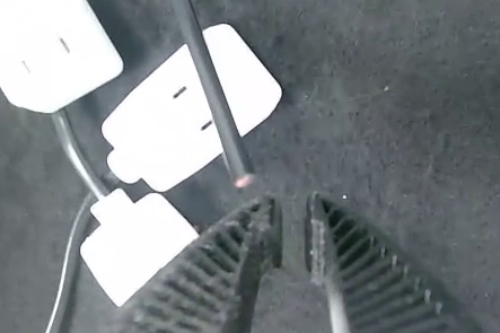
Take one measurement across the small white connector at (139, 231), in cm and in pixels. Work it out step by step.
True size ≈ 3.2 cm
Endpoints: (92, 274), (169, 204)
Size in pixels = √((169 − 92)² + (274 − 204)²) = 104 px
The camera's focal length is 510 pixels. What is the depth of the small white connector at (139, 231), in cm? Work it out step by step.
Depth = focal length × true size / size in pixels = 510 × 3.2 / 104 = 15.7 cm
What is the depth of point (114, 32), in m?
0.16
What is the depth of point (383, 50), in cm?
15.9
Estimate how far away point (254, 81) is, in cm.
15.0
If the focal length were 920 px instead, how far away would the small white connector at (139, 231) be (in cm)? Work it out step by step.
Depth = focal length × true size / size in pixels = 920 × 3.2 / 104 = 28.3 cm
